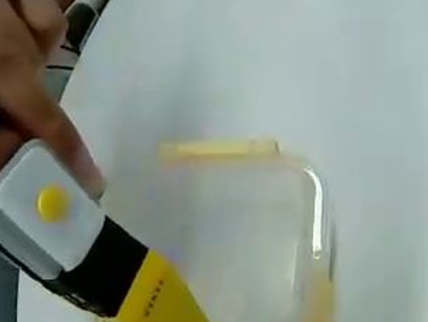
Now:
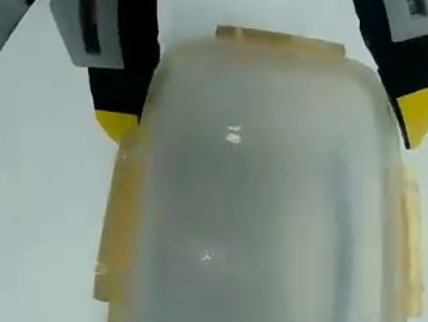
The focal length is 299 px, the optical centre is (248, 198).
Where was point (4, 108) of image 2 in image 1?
hidden
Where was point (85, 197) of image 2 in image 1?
hidden
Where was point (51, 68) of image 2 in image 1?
[88, 139]
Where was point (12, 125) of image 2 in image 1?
hidden
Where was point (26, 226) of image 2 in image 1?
hidden
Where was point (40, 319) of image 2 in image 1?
out of view
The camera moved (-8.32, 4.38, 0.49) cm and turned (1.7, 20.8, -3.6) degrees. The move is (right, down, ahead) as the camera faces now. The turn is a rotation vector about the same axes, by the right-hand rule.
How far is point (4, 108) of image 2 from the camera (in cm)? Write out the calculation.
Match in image 1: hidden, so can't triangulate
Estimated depth ≈ 18.5 cm
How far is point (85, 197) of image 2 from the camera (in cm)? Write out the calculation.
Match in image 1: hidden, so can't triangulate
Estimated depth ≈ 17.0 cm
